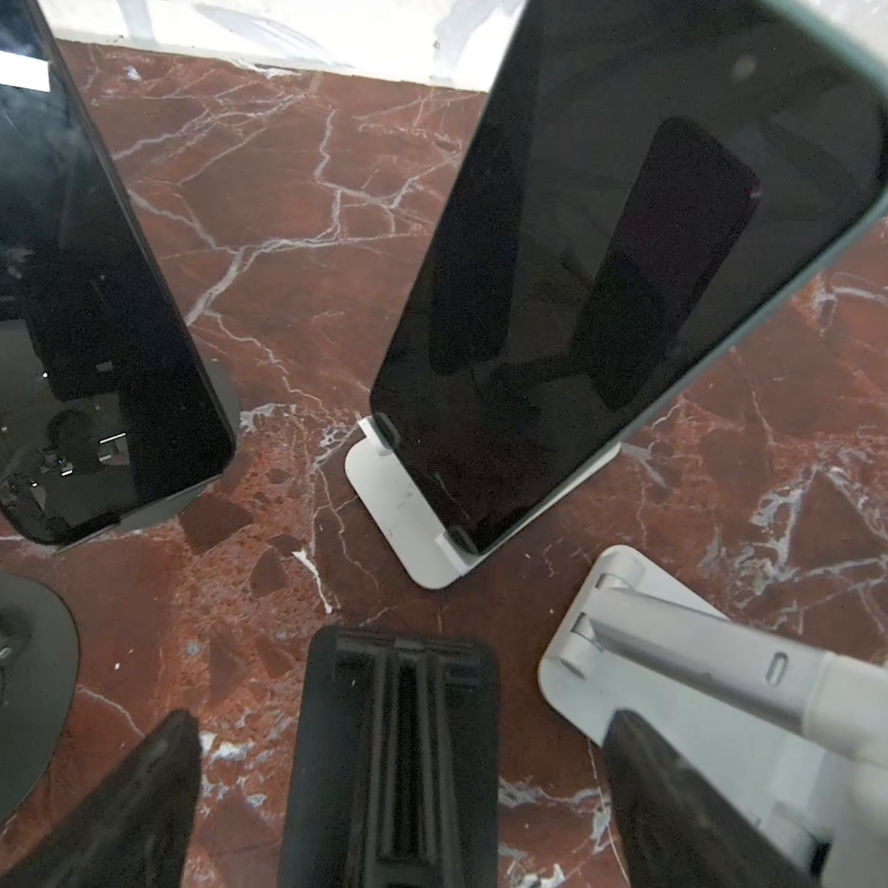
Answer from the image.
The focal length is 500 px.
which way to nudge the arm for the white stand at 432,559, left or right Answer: Right
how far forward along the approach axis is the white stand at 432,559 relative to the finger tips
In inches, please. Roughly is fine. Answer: Around 4 in
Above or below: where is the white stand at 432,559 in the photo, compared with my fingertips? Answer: Above
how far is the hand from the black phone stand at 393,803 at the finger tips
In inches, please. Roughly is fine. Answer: Around 1 in
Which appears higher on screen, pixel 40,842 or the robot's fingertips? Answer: The robot's fingertips
